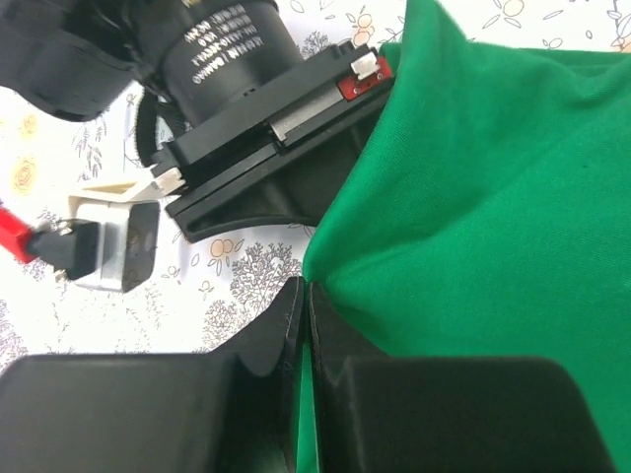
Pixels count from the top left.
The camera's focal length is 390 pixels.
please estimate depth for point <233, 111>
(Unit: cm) About 13.5 cm
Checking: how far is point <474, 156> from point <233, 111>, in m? About 0.106 m
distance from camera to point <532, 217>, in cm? About 17.1 cm
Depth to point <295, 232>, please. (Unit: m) About 0.223 m
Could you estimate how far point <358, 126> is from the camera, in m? About 0.149 m
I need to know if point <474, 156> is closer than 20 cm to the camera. Yes
